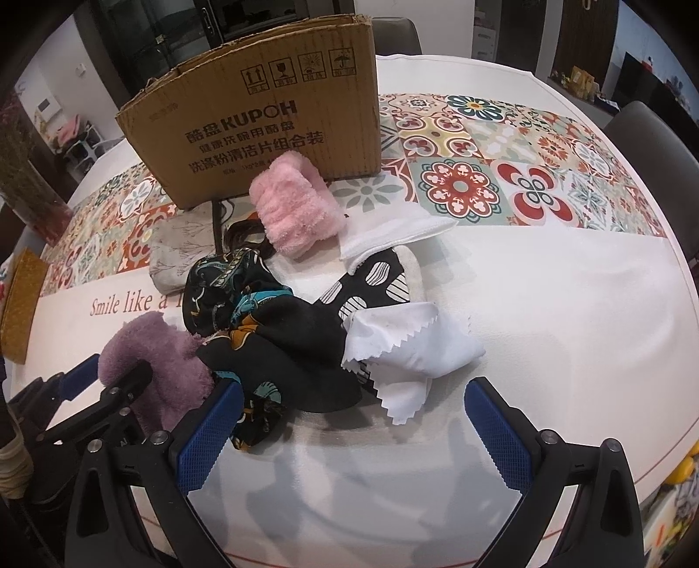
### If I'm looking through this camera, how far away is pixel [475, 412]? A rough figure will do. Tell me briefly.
I'd estimate 0.10 metres.

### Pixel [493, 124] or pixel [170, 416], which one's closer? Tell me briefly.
Pixel [170, 416], by the look of it.

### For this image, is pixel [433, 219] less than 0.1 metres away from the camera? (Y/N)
N

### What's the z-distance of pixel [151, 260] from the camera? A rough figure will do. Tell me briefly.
Estimated at 0.20 metres.

